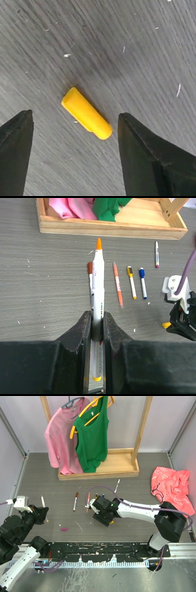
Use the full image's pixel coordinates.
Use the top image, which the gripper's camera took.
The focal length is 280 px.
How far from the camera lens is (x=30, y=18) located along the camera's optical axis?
0.14 meters

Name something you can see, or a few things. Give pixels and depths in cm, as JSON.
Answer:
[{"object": "yellow pen cap", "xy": [87, 114], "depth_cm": 17.6}]

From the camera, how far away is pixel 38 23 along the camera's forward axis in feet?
0.48

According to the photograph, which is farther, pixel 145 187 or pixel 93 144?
pixel 93 144

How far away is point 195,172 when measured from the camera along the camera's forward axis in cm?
7.1

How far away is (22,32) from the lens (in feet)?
0.49

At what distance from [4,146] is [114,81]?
0.313ft

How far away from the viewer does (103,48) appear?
0.16m

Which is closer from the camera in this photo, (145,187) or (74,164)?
(145,187)

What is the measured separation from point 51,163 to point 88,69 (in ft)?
0.27

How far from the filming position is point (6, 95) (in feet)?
0.56

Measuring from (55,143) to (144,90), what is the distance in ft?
0.24

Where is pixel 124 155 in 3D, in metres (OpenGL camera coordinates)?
(0.011, -0.025, -0.124)

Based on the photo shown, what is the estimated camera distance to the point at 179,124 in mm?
202

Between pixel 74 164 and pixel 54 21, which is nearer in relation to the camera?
pixel 54 21

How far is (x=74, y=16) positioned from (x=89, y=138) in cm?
8.9

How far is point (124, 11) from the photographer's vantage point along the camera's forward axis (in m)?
0.15

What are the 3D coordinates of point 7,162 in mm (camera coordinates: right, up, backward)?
(-30, -21, -93)
